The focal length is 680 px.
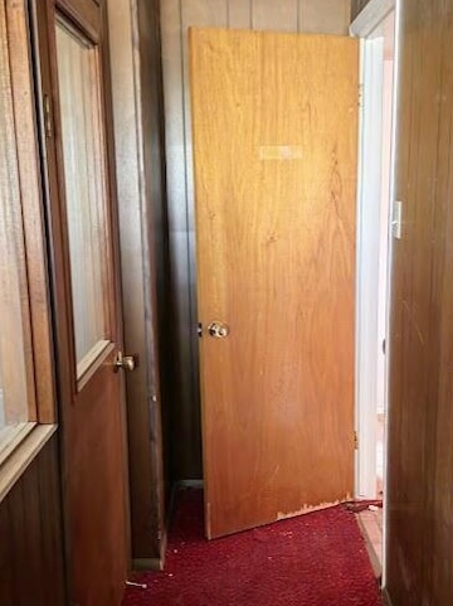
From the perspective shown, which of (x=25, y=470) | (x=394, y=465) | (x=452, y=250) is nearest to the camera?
(x=25, y=470)

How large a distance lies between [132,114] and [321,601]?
6.07 ft

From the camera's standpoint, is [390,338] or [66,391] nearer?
[66,391]

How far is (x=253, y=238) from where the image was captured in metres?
2.78

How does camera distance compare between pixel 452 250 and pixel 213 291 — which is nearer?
pixel 452 250

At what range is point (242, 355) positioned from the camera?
282 centimetres

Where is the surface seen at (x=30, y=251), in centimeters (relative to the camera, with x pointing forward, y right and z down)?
(150, -43, -11)

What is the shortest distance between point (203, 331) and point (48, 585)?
1.38 meters

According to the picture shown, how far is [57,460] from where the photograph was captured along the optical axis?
1587 mm

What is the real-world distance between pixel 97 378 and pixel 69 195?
1.82 ft

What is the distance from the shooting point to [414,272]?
193cm

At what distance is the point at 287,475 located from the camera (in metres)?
2.95

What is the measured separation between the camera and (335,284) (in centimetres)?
291

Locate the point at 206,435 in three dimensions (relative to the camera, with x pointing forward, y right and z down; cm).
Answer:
(281, -8, 55)

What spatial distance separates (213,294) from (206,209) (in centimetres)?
34

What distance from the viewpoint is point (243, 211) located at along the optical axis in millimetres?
2757

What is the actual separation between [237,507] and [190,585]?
1.50 feet

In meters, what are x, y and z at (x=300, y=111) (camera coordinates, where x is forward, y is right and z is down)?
(2.77, 0.29, -0.77)

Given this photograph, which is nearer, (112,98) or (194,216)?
(112,98)

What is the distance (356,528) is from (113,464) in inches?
46.7

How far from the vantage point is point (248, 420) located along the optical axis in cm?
286

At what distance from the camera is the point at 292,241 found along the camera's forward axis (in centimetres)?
283

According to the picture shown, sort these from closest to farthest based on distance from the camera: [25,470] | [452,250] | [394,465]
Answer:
[25,470]
[452,250]
[394,465]
